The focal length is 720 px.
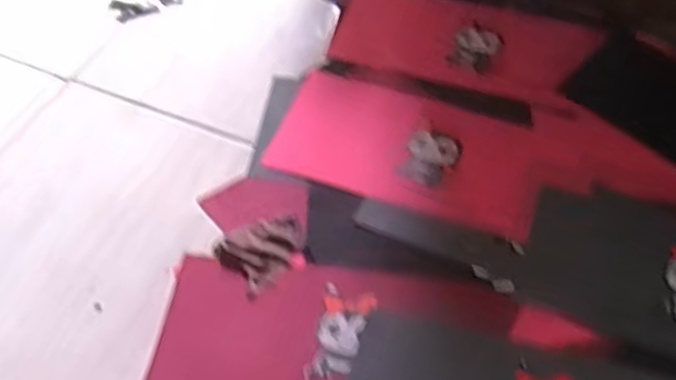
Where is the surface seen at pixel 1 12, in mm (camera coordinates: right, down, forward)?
(-409, -214, 919)

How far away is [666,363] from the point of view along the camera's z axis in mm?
628

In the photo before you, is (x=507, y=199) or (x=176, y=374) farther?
(x=507, y=199)

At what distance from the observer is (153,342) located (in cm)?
65.3

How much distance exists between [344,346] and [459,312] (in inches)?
4.84

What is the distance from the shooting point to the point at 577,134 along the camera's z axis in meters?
0.790

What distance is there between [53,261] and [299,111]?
308 millimetres

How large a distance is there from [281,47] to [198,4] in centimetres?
13.9

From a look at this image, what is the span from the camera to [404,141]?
80.3cm

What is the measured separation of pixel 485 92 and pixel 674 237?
272mm

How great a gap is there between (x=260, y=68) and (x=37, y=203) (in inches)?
11.48

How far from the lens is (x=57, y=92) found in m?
0.836

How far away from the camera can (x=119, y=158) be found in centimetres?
77.8

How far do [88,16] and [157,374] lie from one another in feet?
1.609

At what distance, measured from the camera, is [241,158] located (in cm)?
78.9

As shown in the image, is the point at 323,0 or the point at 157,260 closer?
the point at 157,260

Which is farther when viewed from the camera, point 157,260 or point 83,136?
point 83,136

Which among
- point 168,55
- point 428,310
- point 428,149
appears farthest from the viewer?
point 168,55

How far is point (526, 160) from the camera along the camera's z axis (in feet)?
2.523

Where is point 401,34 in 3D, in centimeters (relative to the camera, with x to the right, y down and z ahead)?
(7.9, -18.9, 90.3)

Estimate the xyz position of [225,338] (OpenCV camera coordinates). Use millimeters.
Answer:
(-103, 137, 652)

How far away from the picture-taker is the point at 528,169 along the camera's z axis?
2.494ft

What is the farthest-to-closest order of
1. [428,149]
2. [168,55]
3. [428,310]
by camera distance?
[168,55], [428,149], [428,310]
